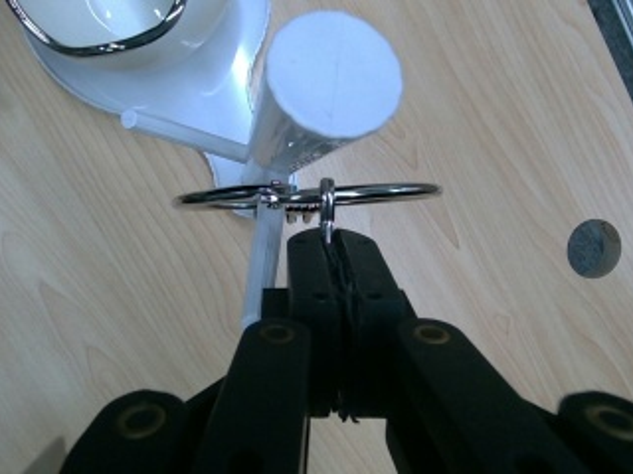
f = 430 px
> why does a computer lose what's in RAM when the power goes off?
RAM is volatile, so it needs constant power to hold its data.
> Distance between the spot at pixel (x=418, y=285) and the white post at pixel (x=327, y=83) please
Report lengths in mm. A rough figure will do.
about 296 mm
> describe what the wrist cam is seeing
A black gripper is reaching in over a light wood-grain table, with its jaws at a shiny metal ring fitting. Behind that is a white stand with a thick upright post and thinner rods sticking out. A white cup-like piece with a dark shiny rim is partly cut off at the top left.
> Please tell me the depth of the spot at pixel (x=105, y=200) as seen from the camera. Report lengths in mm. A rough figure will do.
about 295 mm
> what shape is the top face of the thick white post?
round, like a disc
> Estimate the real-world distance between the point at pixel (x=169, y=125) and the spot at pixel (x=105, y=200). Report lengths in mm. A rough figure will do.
about 173 mm
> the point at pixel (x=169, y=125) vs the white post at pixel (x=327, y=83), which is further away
the point at pixel (x=169, y=125)
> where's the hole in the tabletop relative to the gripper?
The hole is to the right of the gripper.
